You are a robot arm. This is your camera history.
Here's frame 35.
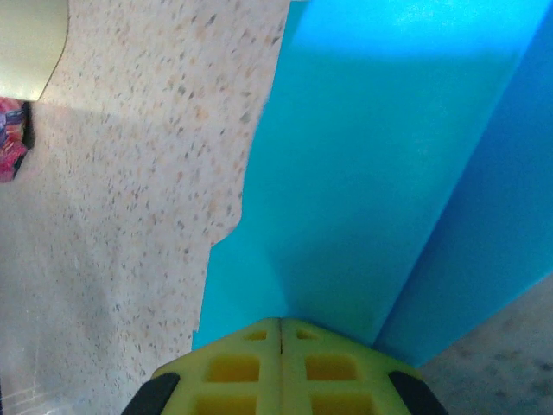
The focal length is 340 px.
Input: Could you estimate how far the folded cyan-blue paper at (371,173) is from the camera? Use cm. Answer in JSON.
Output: {"value_cm": 6.9}
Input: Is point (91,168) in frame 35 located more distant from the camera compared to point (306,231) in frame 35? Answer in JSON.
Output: {"value": true}
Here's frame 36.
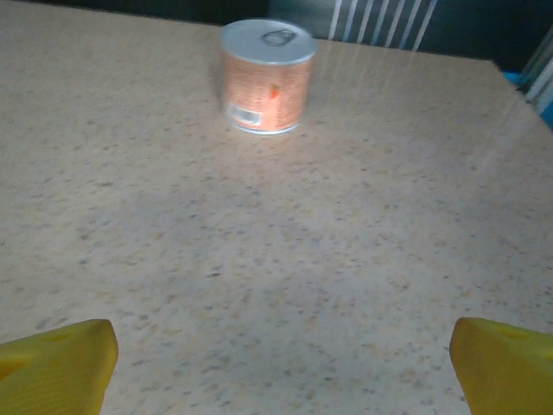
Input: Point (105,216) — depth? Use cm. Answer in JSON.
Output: {"value_cm": 21.1}
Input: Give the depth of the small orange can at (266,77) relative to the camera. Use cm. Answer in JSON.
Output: {"value_cm": 24.8}
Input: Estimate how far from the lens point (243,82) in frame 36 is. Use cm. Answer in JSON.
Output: {"value_cm": 25.6}
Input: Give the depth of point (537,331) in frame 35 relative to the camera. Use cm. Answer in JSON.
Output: {"value_cm": 5.7}
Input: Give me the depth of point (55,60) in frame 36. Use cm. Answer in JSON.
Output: {"value_cm": 32.5}
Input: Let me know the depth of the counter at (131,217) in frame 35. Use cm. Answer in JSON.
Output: {"value_cm": 16.7}
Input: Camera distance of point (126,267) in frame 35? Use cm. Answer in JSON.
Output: {"value_cm": 17.3}
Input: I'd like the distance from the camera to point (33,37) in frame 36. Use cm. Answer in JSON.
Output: {"value_cm": 34.8}
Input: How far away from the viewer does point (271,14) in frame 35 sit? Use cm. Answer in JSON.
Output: {"value_cm": 9.5}
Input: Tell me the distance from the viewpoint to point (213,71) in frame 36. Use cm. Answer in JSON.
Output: {"value_cm": 34.5}
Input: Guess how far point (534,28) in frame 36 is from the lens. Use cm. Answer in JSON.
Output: {"value_cm": 41.3}
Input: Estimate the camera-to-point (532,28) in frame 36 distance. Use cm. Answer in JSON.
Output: {"value_cm": 41.3}
